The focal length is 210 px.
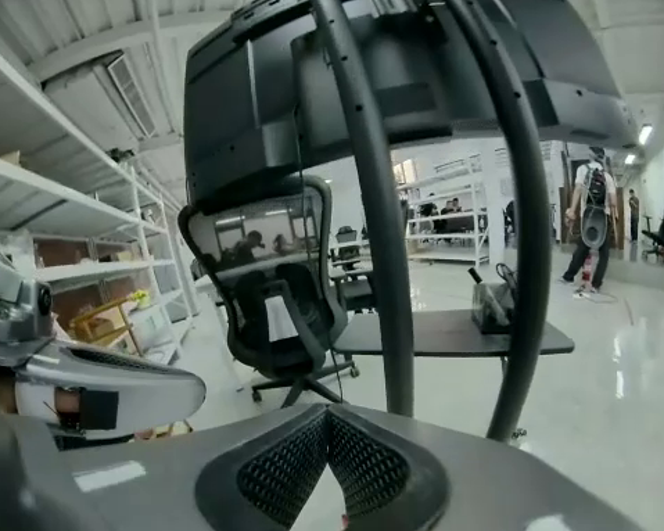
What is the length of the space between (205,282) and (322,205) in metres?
0.83

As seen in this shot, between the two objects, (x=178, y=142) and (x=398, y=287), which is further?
(x=178, y=142)

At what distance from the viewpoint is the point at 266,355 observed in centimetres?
68.3

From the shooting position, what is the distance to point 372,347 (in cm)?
35.7

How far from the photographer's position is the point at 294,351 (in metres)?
0.70

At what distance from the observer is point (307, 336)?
71.2 cm

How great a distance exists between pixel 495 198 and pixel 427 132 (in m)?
4.30

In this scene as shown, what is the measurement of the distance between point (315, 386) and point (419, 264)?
405.8cm

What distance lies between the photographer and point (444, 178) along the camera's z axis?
4.14 m

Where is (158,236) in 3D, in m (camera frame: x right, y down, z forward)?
(-2.287, -0.462, 2.337)

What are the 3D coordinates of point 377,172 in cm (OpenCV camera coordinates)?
(5.7, -11.9, 25.8)

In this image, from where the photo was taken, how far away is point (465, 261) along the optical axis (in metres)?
3.88

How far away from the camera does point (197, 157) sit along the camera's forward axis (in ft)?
1.62

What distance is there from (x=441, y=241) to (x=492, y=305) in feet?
15.36

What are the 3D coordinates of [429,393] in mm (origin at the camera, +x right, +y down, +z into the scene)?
(509, 643, 899)

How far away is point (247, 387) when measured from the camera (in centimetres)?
117.8

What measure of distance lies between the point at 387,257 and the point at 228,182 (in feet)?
1.26

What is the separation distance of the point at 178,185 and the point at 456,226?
5.71 metres

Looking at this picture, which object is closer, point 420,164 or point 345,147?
point 345,147

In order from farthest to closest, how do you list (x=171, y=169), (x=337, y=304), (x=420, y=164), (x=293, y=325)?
(x=420, y=164)
(x=171, y=169)
(x=337, y=304)
(x=293, y=325)

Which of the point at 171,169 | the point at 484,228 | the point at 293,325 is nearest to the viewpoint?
the point at 293,325

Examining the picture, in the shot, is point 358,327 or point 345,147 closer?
point 345,147

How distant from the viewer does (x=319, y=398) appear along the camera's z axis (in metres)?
1.00
